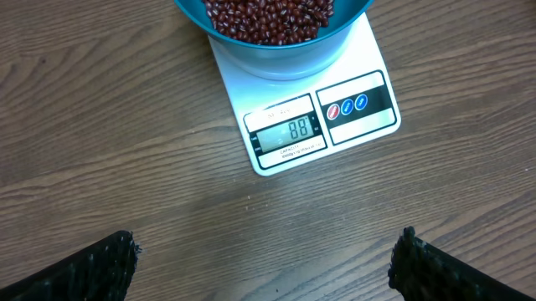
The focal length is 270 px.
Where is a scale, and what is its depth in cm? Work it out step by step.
Pixel: (322, 125)
Edges: (233, 109), (382, 58)
Apparent size = √((382 − 233)² + (109 − 58)²) = 157 px
Actual size ≈ 15.2 cm
Depth = focal length × actual size / apparent size = 270 × 15.2 / 157 = 26.1 cm
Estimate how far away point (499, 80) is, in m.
0.28
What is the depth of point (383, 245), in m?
0.27
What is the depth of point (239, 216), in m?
0.27
